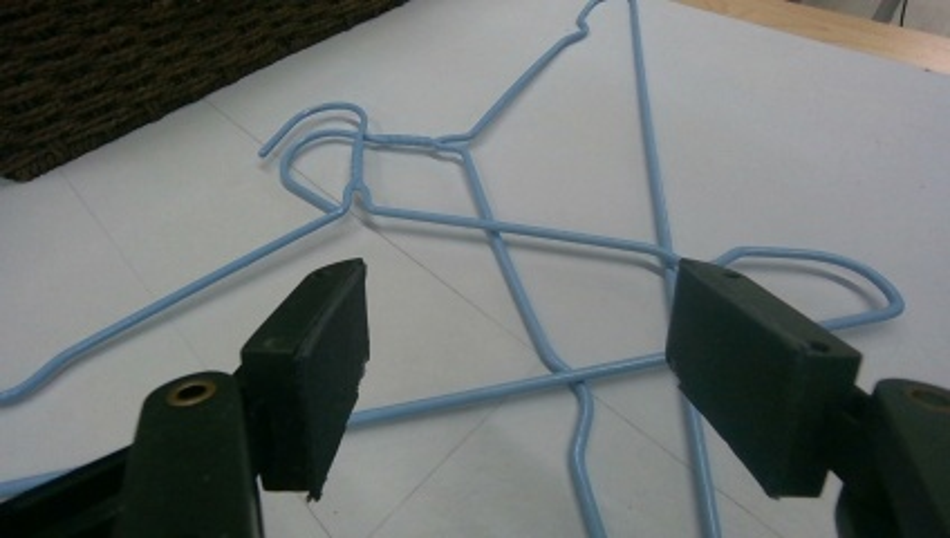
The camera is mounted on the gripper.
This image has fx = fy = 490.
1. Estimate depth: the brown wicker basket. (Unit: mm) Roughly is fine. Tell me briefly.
It's about 268 mm away.
